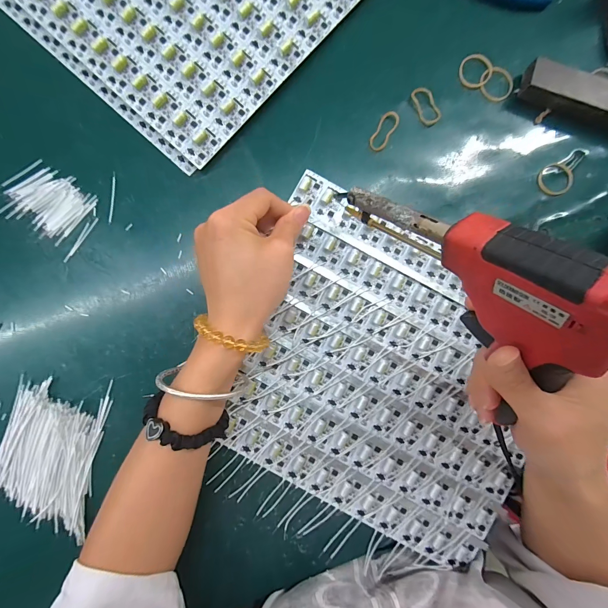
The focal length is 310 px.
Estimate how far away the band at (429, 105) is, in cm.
27.8
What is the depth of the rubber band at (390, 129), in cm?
27.7
